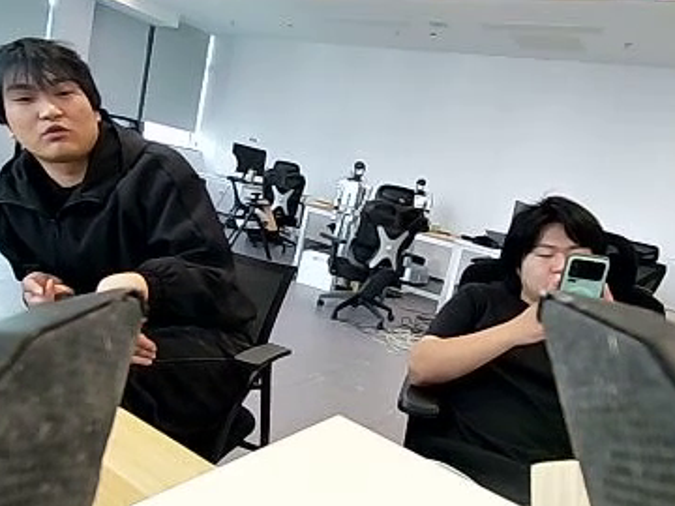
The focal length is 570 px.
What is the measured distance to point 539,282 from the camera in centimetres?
122.6

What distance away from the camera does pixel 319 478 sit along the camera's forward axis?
0.650 m

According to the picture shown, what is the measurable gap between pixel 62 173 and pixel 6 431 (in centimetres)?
111.8

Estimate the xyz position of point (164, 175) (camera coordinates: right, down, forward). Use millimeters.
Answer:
(-328, -147, 1062)

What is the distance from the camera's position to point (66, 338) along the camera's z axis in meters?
0.070

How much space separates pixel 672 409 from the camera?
0.204ft

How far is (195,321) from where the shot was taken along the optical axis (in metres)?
1.080

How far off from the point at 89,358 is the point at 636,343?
0.069 m

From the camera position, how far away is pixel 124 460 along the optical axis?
615 mm

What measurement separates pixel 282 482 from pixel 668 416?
61.6cm

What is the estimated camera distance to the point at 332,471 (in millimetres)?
671

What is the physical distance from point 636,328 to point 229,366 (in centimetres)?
109.1

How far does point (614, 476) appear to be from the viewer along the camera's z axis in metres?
0.073

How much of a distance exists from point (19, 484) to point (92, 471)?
17mm

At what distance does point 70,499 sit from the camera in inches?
2.81

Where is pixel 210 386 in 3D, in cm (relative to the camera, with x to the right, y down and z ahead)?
(-24.4, 25.9, 108.8)

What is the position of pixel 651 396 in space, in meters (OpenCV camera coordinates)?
(0.036, 0.016, 0.066)

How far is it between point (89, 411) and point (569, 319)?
68mm
